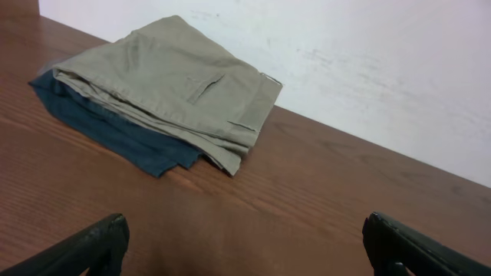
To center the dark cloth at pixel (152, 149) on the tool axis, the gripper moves 12.1 cm left and 8.1 cm down.
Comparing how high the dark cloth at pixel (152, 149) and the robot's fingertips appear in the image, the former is higher.
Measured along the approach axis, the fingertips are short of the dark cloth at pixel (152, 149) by 20.8 cm.
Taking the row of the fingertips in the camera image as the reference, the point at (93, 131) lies above it.
